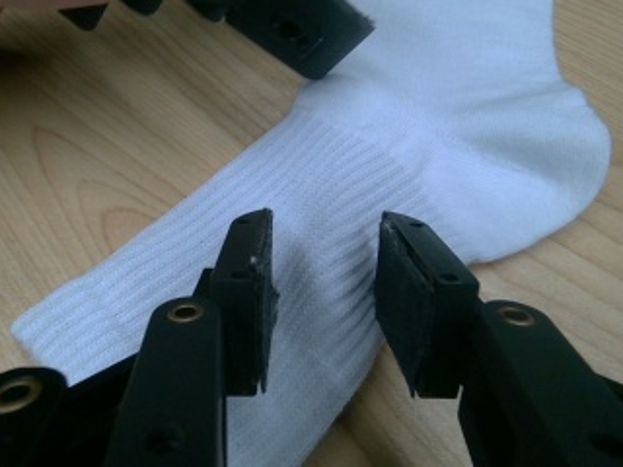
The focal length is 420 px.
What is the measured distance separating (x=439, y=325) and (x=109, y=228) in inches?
3.78

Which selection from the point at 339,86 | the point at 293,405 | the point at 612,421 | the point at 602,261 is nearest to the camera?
the point at 612,421

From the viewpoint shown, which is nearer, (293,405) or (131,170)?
(293,405)

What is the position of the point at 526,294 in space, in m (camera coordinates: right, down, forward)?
(0.056, 0.016, 0.112)

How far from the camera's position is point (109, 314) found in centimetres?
9.3

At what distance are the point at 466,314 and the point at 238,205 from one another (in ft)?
0.20

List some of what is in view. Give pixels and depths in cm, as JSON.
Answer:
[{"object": "ribbed cuff", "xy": [316, 246], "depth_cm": 10.0}]

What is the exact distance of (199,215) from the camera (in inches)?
4.18

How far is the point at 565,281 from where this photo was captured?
114 millimetres

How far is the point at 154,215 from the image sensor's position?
0.12 m

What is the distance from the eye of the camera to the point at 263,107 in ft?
0.47

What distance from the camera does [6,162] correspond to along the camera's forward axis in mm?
132

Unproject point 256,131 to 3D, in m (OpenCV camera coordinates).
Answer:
(-0.018, -0.034, 0.138)

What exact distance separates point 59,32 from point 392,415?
18.2 cm

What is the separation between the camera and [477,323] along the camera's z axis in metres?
0.07

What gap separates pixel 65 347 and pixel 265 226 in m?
0.05

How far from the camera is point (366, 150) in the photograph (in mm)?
117

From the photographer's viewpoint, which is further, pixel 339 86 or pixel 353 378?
pixel 339 86
